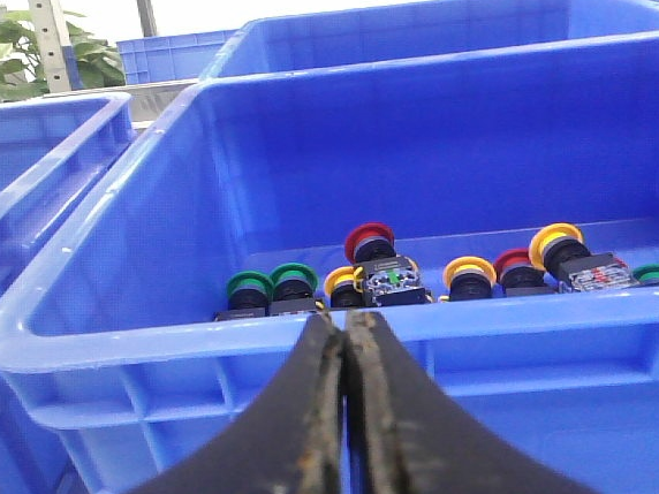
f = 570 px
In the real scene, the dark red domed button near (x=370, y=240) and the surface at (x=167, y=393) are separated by twenty-four centimetres, point to point.
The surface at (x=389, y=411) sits eight centimetres from the camera.
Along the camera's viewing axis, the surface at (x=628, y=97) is forty-three centimetres out.
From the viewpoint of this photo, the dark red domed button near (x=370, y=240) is forty centimetres away.
